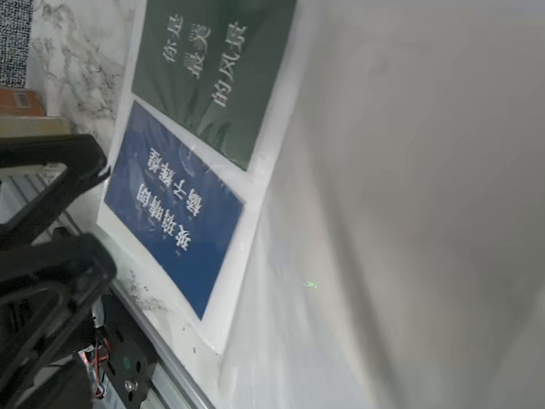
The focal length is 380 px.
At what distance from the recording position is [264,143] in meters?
0.221

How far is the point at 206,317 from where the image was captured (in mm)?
270

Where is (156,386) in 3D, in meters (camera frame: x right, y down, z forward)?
(-0.103, 0.147, 0.340)

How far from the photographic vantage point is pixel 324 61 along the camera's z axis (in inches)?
7.57

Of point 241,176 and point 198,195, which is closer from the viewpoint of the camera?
point 241,176

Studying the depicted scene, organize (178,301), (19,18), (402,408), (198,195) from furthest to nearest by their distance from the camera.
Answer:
(19,18) > (178,301) > (198,195) > (402,408)

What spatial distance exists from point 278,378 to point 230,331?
0.041 meters

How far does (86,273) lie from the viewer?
10.8cm

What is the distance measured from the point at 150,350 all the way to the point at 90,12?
0.304 meters

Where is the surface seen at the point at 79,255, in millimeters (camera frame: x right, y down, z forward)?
(-54, 13, 104)

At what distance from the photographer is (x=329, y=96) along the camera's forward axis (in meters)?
0.193

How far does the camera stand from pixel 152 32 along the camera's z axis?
28.3 cm

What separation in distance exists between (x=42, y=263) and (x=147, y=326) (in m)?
0.264

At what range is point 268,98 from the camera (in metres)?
0.216

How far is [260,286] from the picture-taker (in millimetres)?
235

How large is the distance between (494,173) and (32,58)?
51.4 cm

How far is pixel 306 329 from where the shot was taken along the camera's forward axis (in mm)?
220

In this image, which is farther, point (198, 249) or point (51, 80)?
point (51, 80)

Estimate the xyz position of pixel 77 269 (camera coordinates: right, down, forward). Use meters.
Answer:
(-0.055, 0.017, 0.106)

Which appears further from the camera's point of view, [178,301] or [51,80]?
[51,80]

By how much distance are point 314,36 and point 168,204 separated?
0.161 metres

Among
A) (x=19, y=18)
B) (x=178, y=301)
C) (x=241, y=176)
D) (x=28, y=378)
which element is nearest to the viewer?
(x=28, y=378)

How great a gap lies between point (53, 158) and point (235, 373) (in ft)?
0.591
